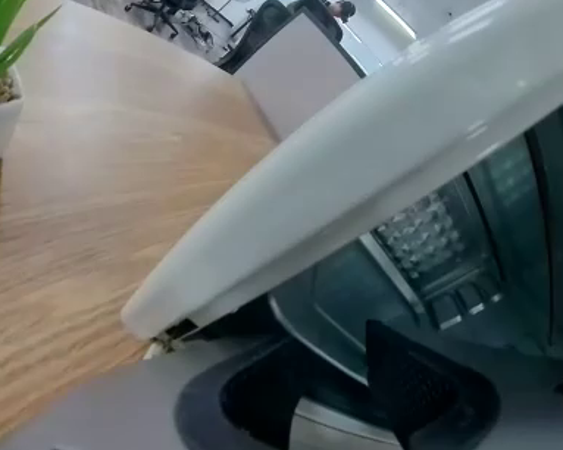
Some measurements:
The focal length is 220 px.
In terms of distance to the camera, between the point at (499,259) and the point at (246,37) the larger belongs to the point at (246,37).
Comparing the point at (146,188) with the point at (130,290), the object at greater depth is the point at (146,188).
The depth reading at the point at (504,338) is 178 mm.
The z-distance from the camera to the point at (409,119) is 29 mm.
